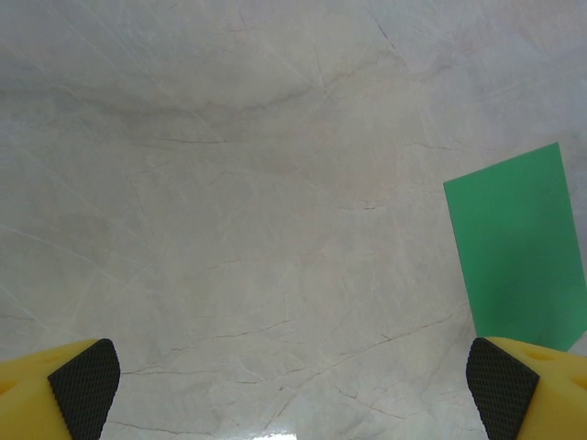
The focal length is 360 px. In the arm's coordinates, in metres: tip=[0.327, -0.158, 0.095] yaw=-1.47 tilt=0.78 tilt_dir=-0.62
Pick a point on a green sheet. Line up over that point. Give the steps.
Green sheet: at (518, 243)
Going straight down, the gripper lands at: (194, 317)
Error right in the picture ≈ 0.254 m
Error up in the picture ≈ 0.036 m
Picture right, in the arm's axes = (cos(yaw), sin(yaw)) = (cos(-1.47), sin(-1.47)) = (0.101, -0.995)
Picture up, in the arm's axes = (-sin(yaw), cos(yaw)) = (0.995, 0.101)
Move = error right · picture right + error up · picture up = 0.254 · (0.101, -0.995) + 0.036 · (0.995, 0.101) = (0.061, -0.249) m
Target = tip + move = (0.327, -0.158) + (0.061, -0.249) = (0.388, -0.407) m
Length of the move = √(0.061² + (-0.249)²) = 0.256 m
Lined up to begin with (within 0.02 m)? 0.256 ≥ 0.02, so no
